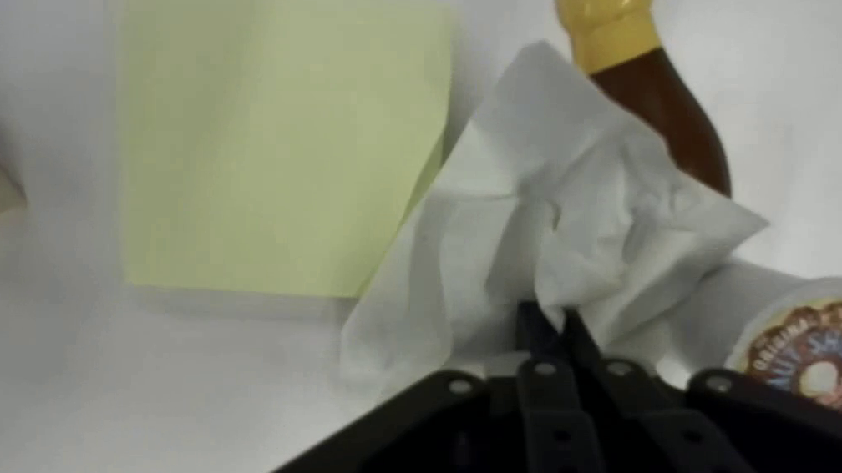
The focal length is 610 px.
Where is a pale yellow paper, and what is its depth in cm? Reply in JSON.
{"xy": [286, 71], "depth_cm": 14.7}
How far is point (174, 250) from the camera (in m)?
0.155
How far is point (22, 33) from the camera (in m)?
0.144
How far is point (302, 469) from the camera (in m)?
0.097
